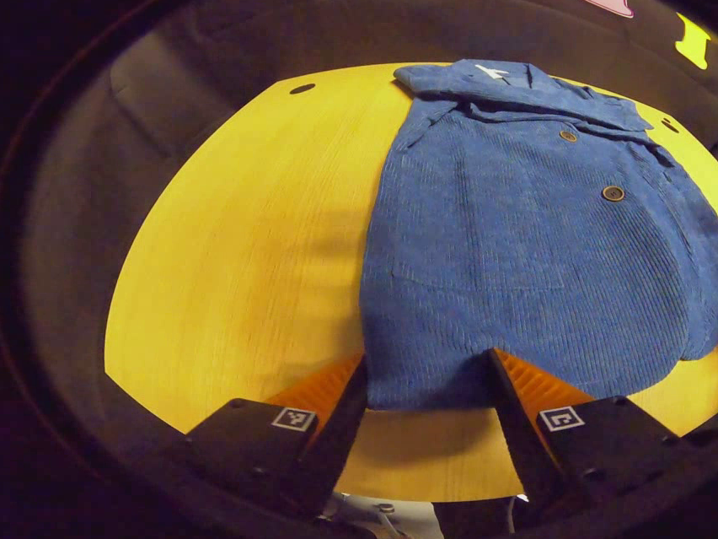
<question>Is a blue corduroy garment in the frame?</question>
<answer>Yep.</answer>
<question>What distance is the yellow wooden desk at (x=243, y=242) from the camera at (m)? Write "not visible" for anything that's not in the picture.</question>
<answer>0.216</answer>
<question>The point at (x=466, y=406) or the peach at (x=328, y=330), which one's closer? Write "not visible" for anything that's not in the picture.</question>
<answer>not visible</answer>
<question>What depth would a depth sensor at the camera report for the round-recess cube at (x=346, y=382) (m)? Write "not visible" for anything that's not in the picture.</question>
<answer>not visible</answer>
<question>Guess how far the point at (x=599, y=307) is from the lens. Give it in m.</question>
<answer>0.113</answer>
